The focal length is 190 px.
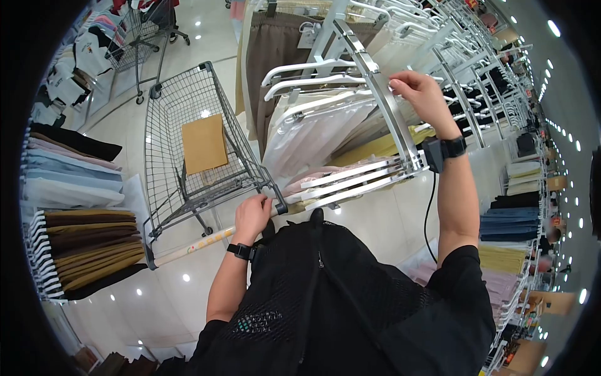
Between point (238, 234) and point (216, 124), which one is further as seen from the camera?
point (216, 124)

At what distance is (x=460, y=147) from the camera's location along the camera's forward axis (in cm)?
27.1

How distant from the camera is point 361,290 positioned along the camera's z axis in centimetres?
23.6

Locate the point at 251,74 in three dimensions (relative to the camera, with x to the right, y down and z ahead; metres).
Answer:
(-0.200, -0.385, 0.520)

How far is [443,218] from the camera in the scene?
35.2 cm

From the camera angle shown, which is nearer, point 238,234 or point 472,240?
point 472,240

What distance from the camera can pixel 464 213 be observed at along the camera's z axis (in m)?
0.283

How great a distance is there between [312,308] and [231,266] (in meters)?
0.270

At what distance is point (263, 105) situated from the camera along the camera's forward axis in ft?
1.697

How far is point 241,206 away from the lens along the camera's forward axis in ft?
1.649

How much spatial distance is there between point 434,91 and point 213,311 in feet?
2.120

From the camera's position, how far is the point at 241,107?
977mm

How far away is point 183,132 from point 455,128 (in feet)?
3.957

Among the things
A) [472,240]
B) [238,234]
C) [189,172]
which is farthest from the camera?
[189,172]

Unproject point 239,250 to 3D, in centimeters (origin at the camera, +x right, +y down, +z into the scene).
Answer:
(-17.9, 13.9, 42.7)

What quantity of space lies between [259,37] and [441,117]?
1.553ft

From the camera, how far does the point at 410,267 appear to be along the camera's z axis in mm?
1639

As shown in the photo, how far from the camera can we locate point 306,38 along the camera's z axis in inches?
15.96

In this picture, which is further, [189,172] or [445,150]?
[189,172]

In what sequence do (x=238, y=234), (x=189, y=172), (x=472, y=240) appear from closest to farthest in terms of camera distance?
(x=472, y=240), (x=238, y=234), (x=189, y=172)

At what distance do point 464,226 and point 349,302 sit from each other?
0.900 feet

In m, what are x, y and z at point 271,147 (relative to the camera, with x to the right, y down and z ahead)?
(-0.120, -0.130, 0.533)

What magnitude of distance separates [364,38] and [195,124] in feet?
3.180
